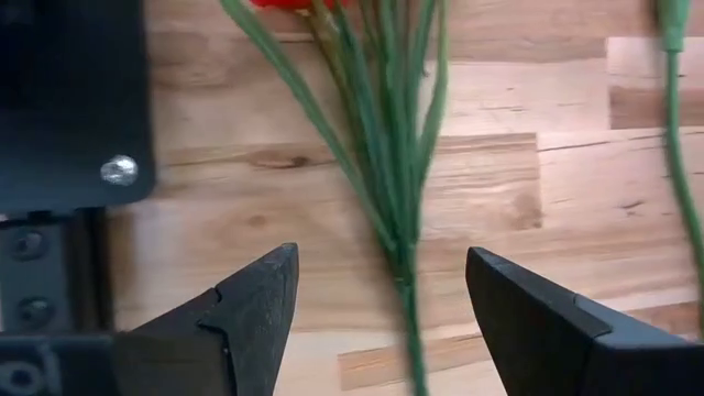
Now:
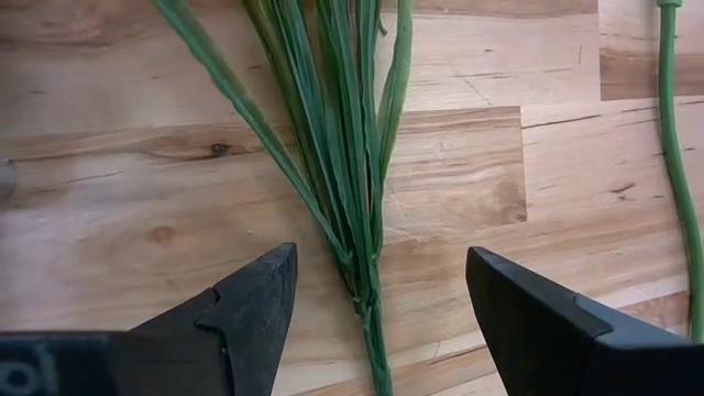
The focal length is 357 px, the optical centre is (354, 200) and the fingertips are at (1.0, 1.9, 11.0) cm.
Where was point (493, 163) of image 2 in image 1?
[513, 178]
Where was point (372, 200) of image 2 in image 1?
[413, 204]
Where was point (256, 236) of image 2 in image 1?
[325, 226]
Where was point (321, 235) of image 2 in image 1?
[372, 228]
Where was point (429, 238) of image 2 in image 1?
[458, 237]
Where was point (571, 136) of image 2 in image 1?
[582, 159]
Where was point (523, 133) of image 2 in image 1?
[538, 155]
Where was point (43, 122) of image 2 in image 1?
[185, 139]
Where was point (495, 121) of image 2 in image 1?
[514, 145]
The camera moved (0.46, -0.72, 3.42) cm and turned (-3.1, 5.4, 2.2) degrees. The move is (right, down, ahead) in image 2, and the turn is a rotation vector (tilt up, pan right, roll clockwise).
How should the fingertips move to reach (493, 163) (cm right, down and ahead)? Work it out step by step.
In image 1: (513, 178)
Lens distortion: small
Without the rotation = (513, 178) rotated by (3.1, -5.4, -2.2) degrees = (474, 154)
Parallax in x = 474 - 493 = -19 px
Pixels from centre = 474 - 354 = 120 px
Depth = (focal length · move right - pixels from centre · move ahead) / parallax = (357 · 0.46 - 120 · 3.42) / (-19) = (164.22 - 410.4) / (-19) = -246.18 / (-19) = 13.0 cm
Right of the camera = (x - centre x) · depth / focal length = (493 - 354) · 13.0 / 357 = 5.1 cm
Down from the camera = (y - centre y) · depth / focal length = (163 - 200) · 13.0 / 357 = -1.3 cm
From the fingertips = (right, down, depth) - fingertips = (5.1, -1.3, 13.0) - (1.0, 1.9, 11.0) = (4.1, -3.2, 2.0) cm
Would the fingertips close on that exact spot? no
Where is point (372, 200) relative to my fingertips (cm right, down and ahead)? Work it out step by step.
In image 1: (413, 204)
Lens distortion: small
Without the rotation = (413, 204) rotated by (3.1, -5.4, -2.2) degrees = (379, 183)
Parallax in y = 183 - 200 = -17 px
Pixels from centre = 183 - 200 = -17 px
Depth = (focal length · move down - pixels from centre · move ahead) / parallax = (357 · (-0.72) - (-17) · 3.42) / (-17) = (-257.04 - (-58.14)) / (-17) = -198.9 / (-17) = 11.7 cm
Right of the camera = (x - centre x) · depth / focal length = (372 - 354) · 11.7 / 357 = 0.6 cm
Down from the camera = (y - centre y) · depth / focal length = (200 - 200) · 11.7 / 357 = 0.0 cm
From the fingertips = (right, down, depth) - fingertips = (0.6, 0.0, 11.7) - (1.0, 1.9, 11.0) = (-0.4, -1.9, 0.7) cm
Would the fingertips close on that exact spot? maybe
